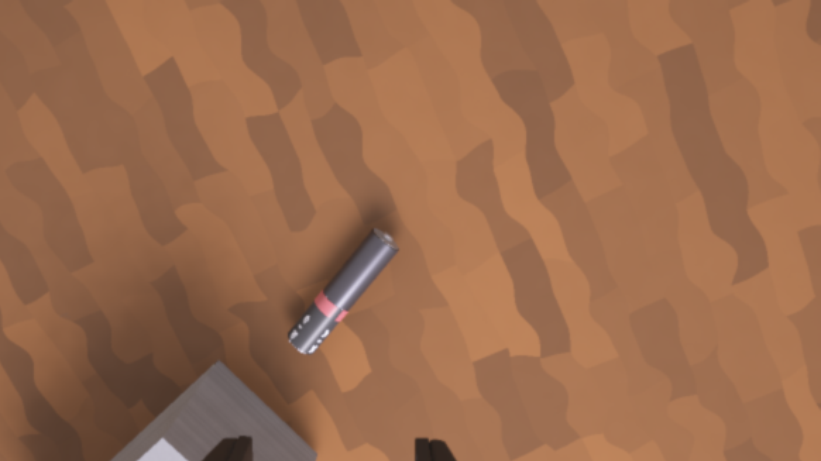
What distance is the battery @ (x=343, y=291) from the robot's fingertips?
It's 0.090 metres.
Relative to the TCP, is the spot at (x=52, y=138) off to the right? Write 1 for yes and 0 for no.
0
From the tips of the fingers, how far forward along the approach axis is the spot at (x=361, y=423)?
0.101 metres from the fingertips.
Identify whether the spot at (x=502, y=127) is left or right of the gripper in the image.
Right.
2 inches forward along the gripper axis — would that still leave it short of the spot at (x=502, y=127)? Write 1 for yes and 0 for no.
1
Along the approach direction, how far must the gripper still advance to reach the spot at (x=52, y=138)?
0.103 metres ahead.
